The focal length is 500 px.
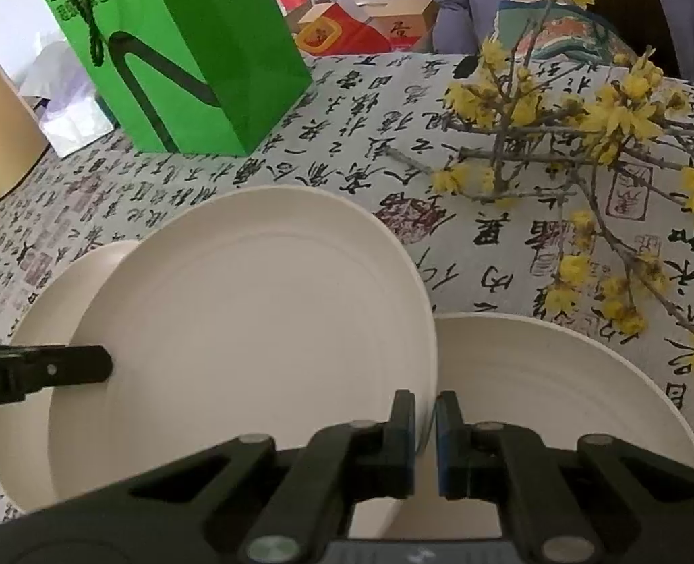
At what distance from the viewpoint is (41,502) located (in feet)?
0.94

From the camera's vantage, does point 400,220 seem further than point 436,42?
No

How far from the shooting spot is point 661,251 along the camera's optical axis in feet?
0.75

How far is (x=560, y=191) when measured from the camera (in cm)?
28.2

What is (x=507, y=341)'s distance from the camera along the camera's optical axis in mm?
215

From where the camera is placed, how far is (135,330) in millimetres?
243

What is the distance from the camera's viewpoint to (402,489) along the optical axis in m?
0.09

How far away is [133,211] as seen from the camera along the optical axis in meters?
0.43

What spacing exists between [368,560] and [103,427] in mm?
210

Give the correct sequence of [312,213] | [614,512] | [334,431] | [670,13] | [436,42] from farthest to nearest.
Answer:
[436,42]
[670,13]
[312,213]
[334,431]
[614,512]

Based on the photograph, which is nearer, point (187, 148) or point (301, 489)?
point (301, 489)

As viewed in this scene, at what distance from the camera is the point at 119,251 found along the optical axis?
1.176ft

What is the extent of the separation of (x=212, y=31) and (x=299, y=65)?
0.355 ft

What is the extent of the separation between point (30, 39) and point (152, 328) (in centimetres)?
299.1

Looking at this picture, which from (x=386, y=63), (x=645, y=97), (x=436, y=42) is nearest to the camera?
(x=645, y=97)

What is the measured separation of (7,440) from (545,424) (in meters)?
0.40

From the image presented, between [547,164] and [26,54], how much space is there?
9.980ft

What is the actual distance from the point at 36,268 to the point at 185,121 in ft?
0.75

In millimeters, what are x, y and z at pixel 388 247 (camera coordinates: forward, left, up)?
(187, -15, 13)

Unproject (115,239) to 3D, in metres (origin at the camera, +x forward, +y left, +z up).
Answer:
(0.419, 0.210, 0.038)

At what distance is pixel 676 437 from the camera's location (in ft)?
0.52

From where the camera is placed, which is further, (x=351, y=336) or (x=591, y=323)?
(x=591, y=323)

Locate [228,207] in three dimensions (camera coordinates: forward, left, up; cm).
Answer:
(23.7, 5.8, 3.6)
